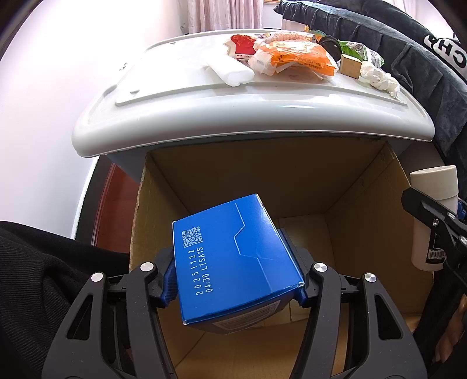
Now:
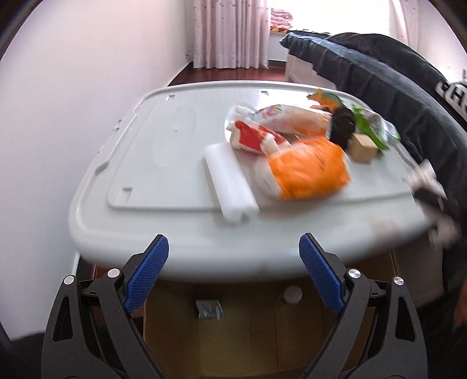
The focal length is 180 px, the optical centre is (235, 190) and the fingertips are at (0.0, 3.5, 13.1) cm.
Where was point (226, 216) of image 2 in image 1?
[226, 79]
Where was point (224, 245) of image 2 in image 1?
[224, 100]
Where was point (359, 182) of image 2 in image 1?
[346, 82]
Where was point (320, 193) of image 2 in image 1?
[306, 64]
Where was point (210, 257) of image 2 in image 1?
[211, 107]
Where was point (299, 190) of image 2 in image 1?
[286, 57]
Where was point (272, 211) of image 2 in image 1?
[266, 86]
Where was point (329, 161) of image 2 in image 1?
[313, 47]
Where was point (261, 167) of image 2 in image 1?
[254, 56]
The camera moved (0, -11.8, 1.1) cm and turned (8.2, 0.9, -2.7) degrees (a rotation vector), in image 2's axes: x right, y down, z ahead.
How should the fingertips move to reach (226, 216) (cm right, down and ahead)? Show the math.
Match in image 1: (226, 79)
Lens distortion: too large to triangulate
Estimated depth ≈ 16.9 cm
Right of the camera = (x − centre x) × depth / focal length = (226 − 235) × 16.9 / 180 = -0.8 cm
Down from the camera = (y − centre y) × depth / focal length = (216 − 190) × 16.9 / 180 = 2.4 cm
From the fingertips = (right, down, depth) − fingertips = (-0.8, 2.4, 16.9) − (0.0, 3.5, 13.1) = (-0.8, -1.1, 3.8) cm
Between the fingers? no
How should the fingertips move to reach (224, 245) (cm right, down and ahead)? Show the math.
Match in image 1: (224, 100)
Lens distortion: too large to triangulate
Estimated depth ≈ 16.2 cm
Right of the camera ≈ -1.0 cm
Down from the camera ≈ 5.2 cm
From the fingertips = (right, down, depth) − fingertips = (-1.0, 5.2, 16.2) − (0.0, 3.5, 13.1) = (-1.0, 1.7, 3.1) cm
Between the fingers? no
